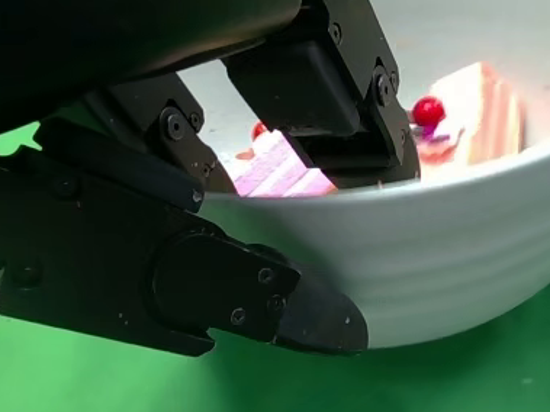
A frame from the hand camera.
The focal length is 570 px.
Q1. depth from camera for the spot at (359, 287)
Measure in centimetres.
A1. Somewhere near 15.7 centimetres.

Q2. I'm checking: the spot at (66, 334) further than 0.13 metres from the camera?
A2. Yep.

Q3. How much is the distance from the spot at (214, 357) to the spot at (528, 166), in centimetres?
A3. Looks like 13.7 centimetres.

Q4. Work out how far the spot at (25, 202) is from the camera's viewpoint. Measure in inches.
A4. Looks like 3.7 inches.

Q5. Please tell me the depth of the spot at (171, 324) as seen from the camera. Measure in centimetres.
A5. It's roughly 11.4 centimetres from the lens.

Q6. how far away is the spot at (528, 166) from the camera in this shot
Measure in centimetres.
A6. That's 12.9 centimetres.

